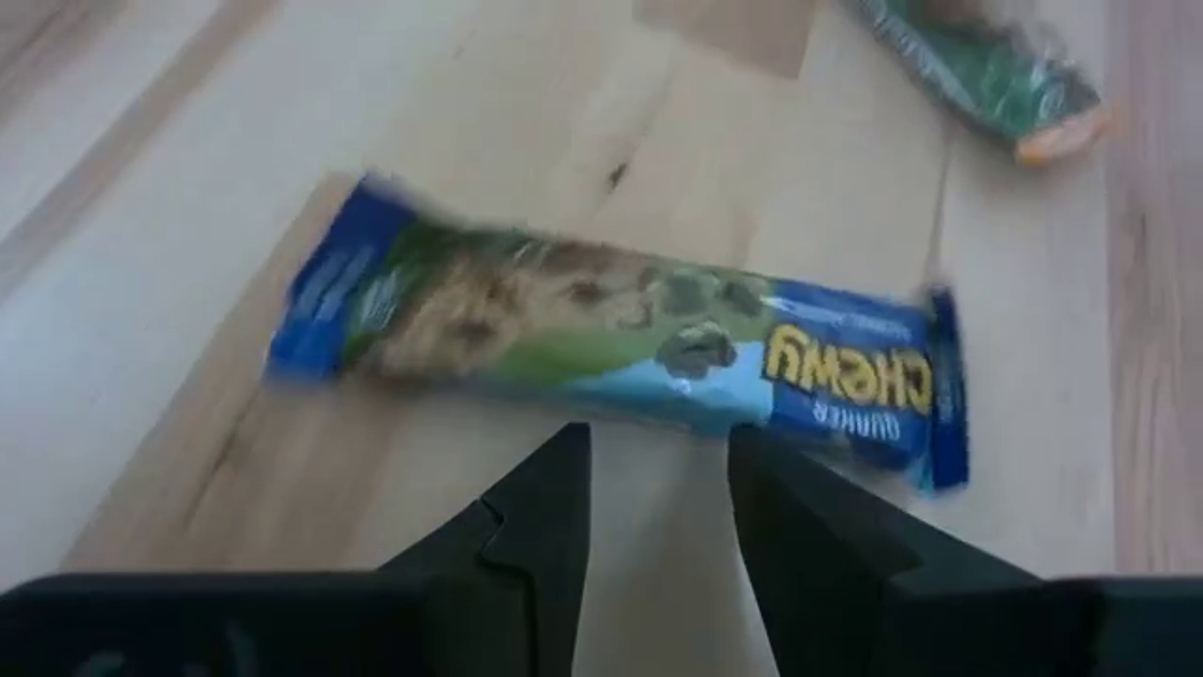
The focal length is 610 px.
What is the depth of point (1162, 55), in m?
0.190
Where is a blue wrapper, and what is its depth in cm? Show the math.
Location: (621, 354)
Edge pixels: (297, 274), (966, 392)
Span in pixels = sqrt((966 - 297)^2 + (392 - 274)^2) = 679 px
Actual span: about 12.3 cm
Distance = focal length * actual span / span in pixels = 610 * 12.3 / 679 = 11.1 cm
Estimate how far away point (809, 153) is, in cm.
15.1
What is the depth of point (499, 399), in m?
0.114
